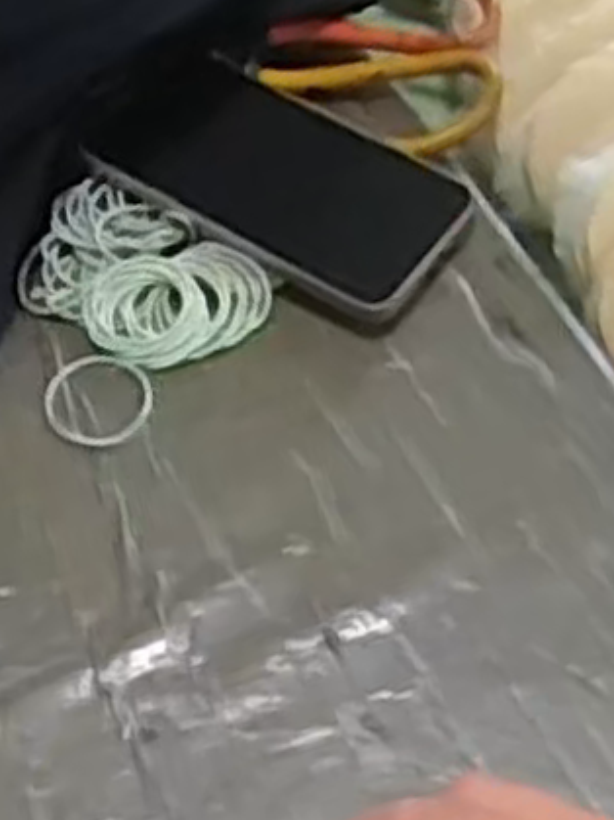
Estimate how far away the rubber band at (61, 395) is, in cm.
55.8
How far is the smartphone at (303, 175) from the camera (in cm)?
59.0
